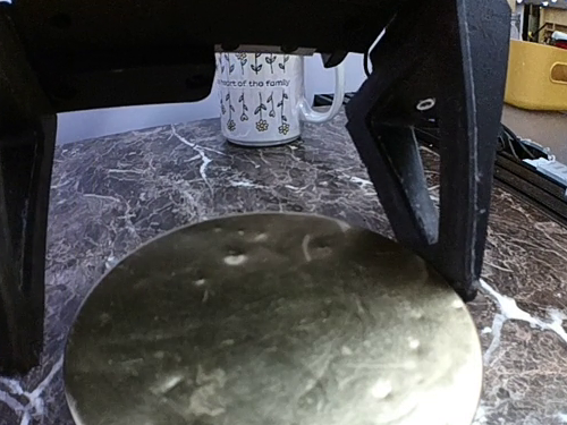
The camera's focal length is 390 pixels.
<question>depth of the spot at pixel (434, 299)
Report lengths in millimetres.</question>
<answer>~77 millimeters</answer>
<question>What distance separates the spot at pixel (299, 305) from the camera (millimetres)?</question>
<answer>~75 millimeters</answer>
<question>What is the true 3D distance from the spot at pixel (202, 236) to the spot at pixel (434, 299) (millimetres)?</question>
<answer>~55 millimeters</answer>
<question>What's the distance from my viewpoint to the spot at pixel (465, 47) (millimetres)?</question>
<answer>~74 millimeters</answer>
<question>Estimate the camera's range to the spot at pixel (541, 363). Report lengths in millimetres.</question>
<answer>~134 millimeters</answer>
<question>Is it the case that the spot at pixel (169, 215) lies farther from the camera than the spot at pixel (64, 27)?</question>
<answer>yes</answer>
